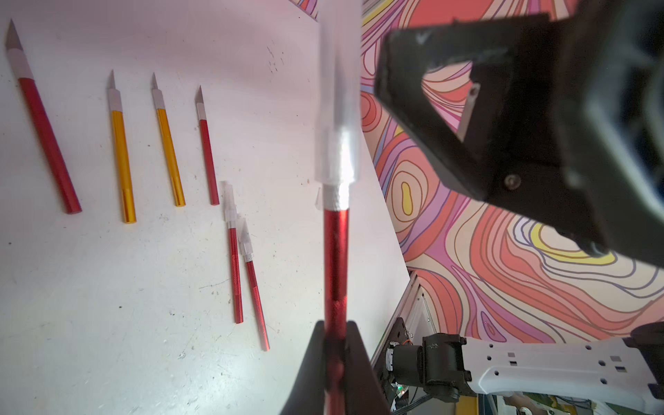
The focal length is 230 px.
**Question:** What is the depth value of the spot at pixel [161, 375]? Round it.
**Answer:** 18 cm

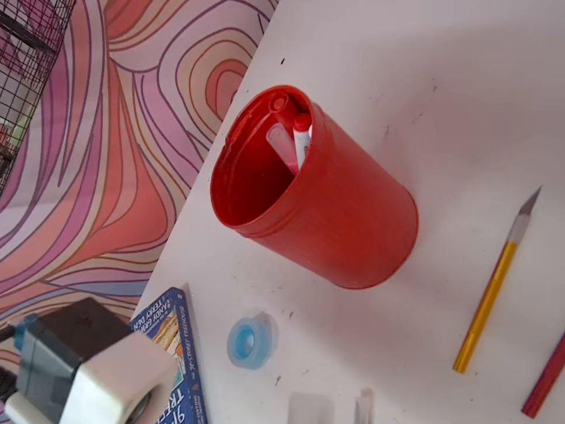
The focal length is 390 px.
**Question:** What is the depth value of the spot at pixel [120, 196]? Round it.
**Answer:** 63 cm

